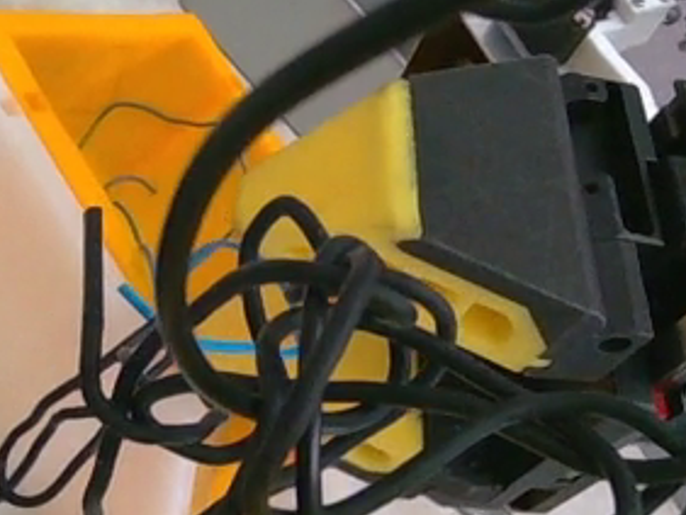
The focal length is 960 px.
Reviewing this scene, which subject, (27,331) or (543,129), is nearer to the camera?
(543,129)

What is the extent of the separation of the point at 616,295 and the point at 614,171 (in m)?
0.034

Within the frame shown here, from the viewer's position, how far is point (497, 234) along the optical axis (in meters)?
0.168

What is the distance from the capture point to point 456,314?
17.2 cm

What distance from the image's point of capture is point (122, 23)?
346 mm

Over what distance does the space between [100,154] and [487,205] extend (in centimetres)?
27.1

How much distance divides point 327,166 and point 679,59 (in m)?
0.560

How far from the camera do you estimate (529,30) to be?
23.8 cm

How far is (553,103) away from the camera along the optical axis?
0.188 m

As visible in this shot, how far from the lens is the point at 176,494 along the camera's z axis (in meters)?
0.276

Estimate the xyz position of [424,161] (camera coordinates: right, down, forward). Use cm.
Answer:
(1.4, -1.7, 17.1)

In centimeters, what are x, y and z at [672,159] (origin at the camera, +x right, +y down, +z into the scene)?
(6.5, -2.0, 19.2)

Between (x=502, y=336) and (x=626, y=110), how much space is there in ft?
0.199

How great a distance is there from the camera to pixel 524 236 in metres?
0.169

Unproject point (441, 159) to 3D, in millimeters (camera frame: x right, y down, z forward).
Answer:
(18, -18, 173)

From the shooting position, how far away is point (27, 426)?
292mm

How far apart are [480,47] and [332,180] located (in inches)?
3.73

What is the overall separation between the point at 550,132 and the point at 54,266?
156 mm

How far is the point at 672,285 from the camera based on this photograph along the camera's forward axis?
0.634ft
